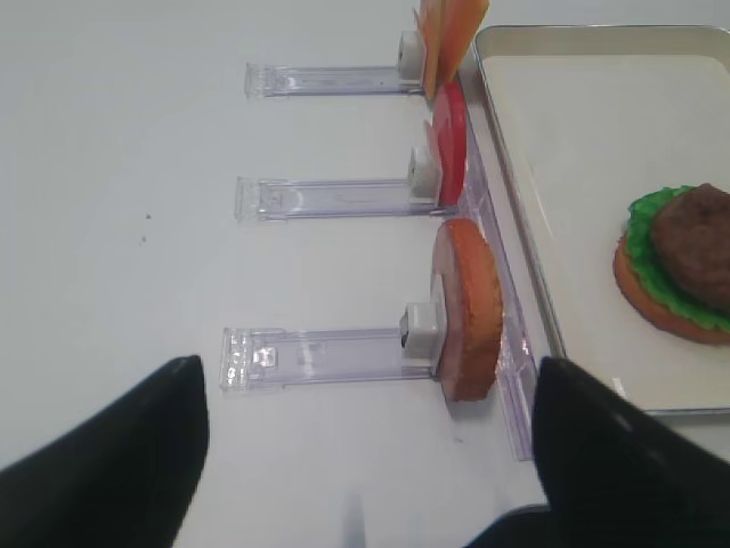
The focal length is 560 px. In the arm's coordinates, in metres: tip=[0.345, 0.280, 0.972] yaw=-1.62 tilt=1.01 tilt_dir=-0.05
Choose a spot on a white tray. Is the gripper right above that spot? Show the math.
White tray: pixel (609, 114)
Spot straight below the gripper: (368, 543)
Error right in the picture ≈ 0.211 m
Error up in the picture ≈ 0.325 m
Picture right, in the arm's axes = (cos(yaw), sin(yaw)) = (cos(-1.62), sin(-1.62)) = (-0.049, -0.999)
Picture up, in the arm's axes = (-sin(yaw), cos(yaw)) = (0.999, -0.049)
Move = error right × picture right + error up × picture up = 0.211 × (-0.049, -0.999) + 0.325 × (0.999, -0.049) = (0.314, -0.227) m
Target = tip + move = (0.345, 0.280) + (0.314, -0.227) = (0.659, 0.053) m
Distance to move = √(0.314² + (-0.227)²) = 0.387 m
Lined up (within 0.02 m)? 0.387 ≥ 0.02, so no
